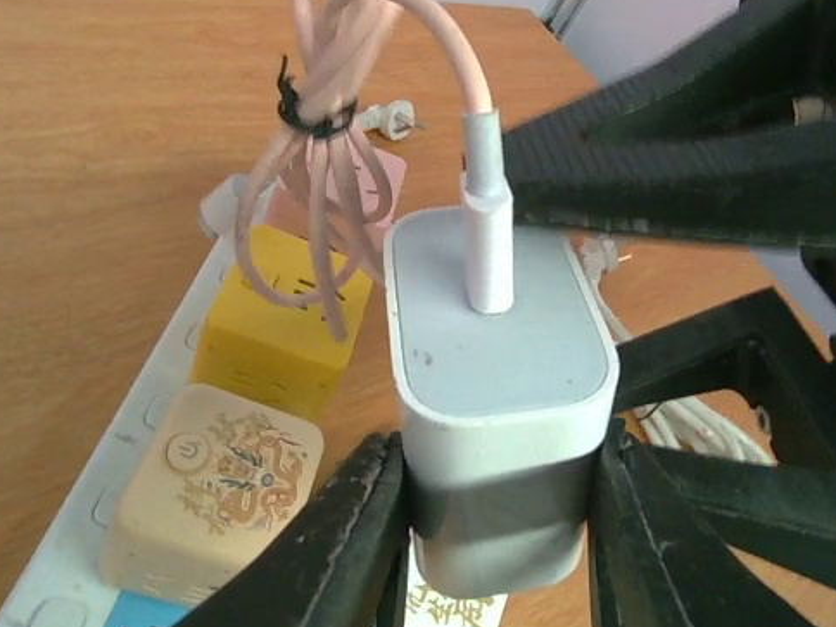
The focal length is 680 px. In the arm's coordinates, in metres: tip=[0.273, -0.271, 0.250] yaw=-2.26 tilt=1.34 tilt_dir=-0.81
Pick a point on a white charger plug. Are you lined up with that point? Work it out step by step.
White charger plug: pixel (501, 342)
Spot straight below the gripper: (500, 472)
Gap right in the picture ≈ -0.011 m
Gap up in the picture ≈ 0.004 m
Picture right, in the arm's axes = (cos(yaw), sin(yaw)) = (cos(-2.26), sin(-2.26)) = (-0.636, -0.772)
Picture up, in the arm's axes = (-sin(yaw), cos(yaw)) = (0.772, -0.636)
Move = gap right × picture right + gap up × picture up = -0.011 × (-0.636, -0.772) + 0.004 × (0.772, -0.636) = (0.010, 0.006) m
New position = tip + move = (0.273, -0.271) + (0.010, 0.006) = (0.283, -0.265) m
Length of the move = √(0.010² + 0.006²) = 0.012 m
Lined up (within 0.02 m)? 0.012 < 0.02, so yes
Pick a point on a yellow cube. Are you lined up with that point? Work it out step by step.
Yellow cube: pixel (285, 325)
Spot straight below the gripper: (500, 472)
Gap right in the picture ≈ -0.026 m
Gap up in the picture ≈ 0.132 m
Picture right, in the arm's axes = (cos(yaw), sin(yaw)) = (cos(-2.26), sin(-2.26)) = (-0.636, -0.772)
Picture up, in the arm's axes = (-sin(yaw), cos(yaw)) = (0.772, -0.636)
Move = gap right × picture right + gap up × picture up = -0.026 × (-0.636, -0.772) + 0.132 × (0.772, -0.636) = (0.118, -0.064) m
New position = tip + move = (0.273, -0.271) + (0.118, -0.064) = (0.391, -0.335) m
Length of the move = √(0.118² + (-0.064)²) = 0.134 m
Lined up (within 0.02 m)? 0.134 ≥ 0.02, so no
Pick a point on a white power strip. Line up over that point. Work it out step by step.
White power strip: pixel (52, 582)
Spot straight below the gripper: (500, 472)
Gap right in the picture ≈ -0.070 m
Gap up in the picture ≈ 0.044 m, after correcting for the viewing angle (in raw pixels, the point is below the landing spot)
Picture right, in the arm's axes = (cos(yaw), sin(yaw)) = (cos(-2.26), sin(-2.26)) = (-0.636, -0.772)
Picture up, in the arm's axes = (-sin(yaw), cos(yaw)) = (0.772, -0.636)
Move = gap right × picture right + gap up × picture up = -0.070 × (-0.636, -0.772) + 0.044 × (0.772, -0.636) = (0.078, 0.026) m
New position = tip + move = (0.273, -0.271) + (0.078, 0.026) = (0.351, -0.245) m
Length of the move = √(0.078² + 0.026²) = 0.082 m
Lined up before the move (within 0.02 m)? 0.082 ≥ 0.02, so no
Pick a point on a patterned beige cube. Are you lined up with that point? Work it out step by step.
Patterned beige cube: pixel (216, 489)
Spot straight below the gripper: (500, 472)
Gap right in the picture ≈ -0.030 m
Gap up in the picture ≈ 0.060 m, after correcting for the viewing angle (in raw pixels, the point is below the landing spot)
Picture right, in the arm's axes = (cos(yaw), sin(yaw)) = (cos(-2.26), sin(-2.26)) = (-0.636, -0.772)
Picture up, in the arm's axes = (-sin(yaw), cos(yaw)) = (0.772, -0.636)
Move = gap right × picture right + gap up × picture up = -0.030 × (-0.636, -0.772) + 0.060 × (0.772, -0.636) = (0.065, -0.015) m
New position = tip + move = (0.273, -0.271) + (0.065, -0.015) = (0.338, -0.286) m
Length of the move = √(0.065² + (-0.015)²) = 0.067 m
Lined up (within 0.02 m)? 0.067 ≥ 0.02, so no
